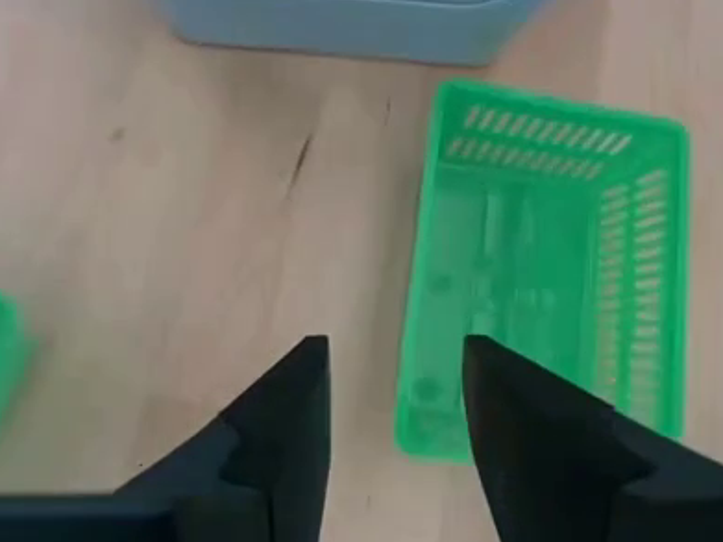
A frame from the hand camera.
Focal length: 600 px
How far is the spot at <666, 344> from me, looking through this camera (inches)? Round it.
10in

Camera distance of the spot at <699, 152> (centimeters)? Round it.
33cm

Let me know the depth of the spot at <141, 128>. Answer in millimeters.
292mm

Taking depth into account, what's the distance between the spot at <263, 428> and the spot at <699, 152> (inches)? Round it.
13in

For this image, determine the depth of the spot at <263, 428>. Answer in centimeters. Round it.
7cm

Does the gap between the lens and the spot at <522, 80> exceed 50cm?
nope

